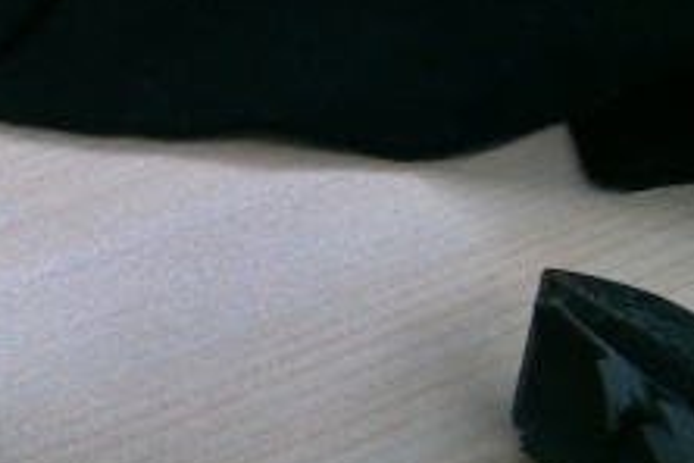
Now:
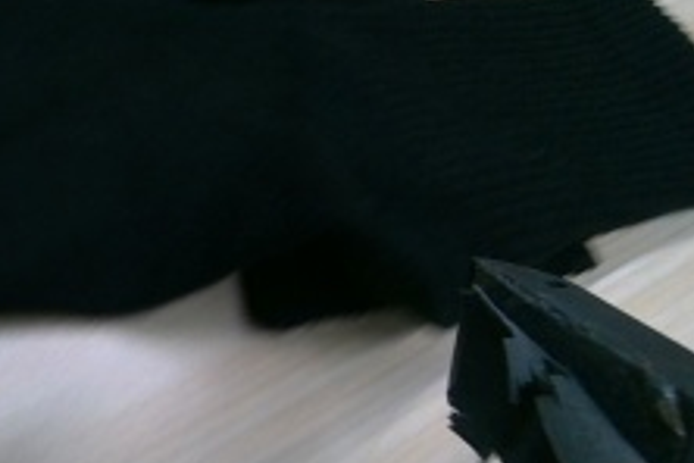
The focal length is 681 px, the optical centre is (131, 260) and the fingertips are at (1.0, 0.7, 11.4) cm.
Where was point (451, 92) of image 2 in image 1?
out of view
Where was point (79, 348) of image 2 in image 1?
[380, 192]
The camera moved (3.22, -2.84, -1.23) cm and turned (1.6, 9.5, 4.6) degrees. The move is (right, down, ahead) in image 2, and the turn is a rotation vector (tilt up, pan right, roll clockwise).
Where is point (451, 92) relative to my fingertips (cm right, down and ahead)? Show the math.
Match in image 1: out of view, so can't triangulate
Depth: about 17.0 cm
Right of the camera = (x - centre x) * depth / focal length = (451 - 131) * 17.0 / 681 = 8.0 cm
Down from the camera = (y - centre y) * depth / focal length = (92 - 260) * 17.0 / 681 = -4.2 cm
Offset = (right, down, depth) - fingertips = (8.0, -4.2, 17.0) - (1.0, 0.7, 11.4) = (7.0, -4.9, 5.6) cm
Between the fingers? no
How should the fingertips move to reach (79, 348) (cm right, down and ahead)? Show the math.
Match in image 1: (380, 192)
Lens distortion: small
With the camera's turn undone = (380, 192) rotated by (-1.6, -9.5, -4.6) degrees = (253, 199)
Shift in x = 253 - 79 = 174 px
Pixels from centre = 253 - 131 = 122 px
Depth = (focal length * move right - pixels from centre * move ahead) / shift = (681 * 3.22 - 122 * (-1.23)) / 174 = (2192.82 - (-150.06)) / 174 = 2342.88 / 174 = 13.5 cm
Right of the camera = (x - centre x) * depth / focal length = (79 - 131) * 13.5 / 681 = -1.0 cm
Down from the camera = (y - centre y) * depth / focal length = (348 - 260) * 13.5 / 681 = 1.7 cm
Offset = (right, down, depth) - fingertips = (-1.0, 1.7, 13.5) - (1.0, 0.7, 11.4) = (-2.0, 1.0, 2.1) cm
Between the fingers? no
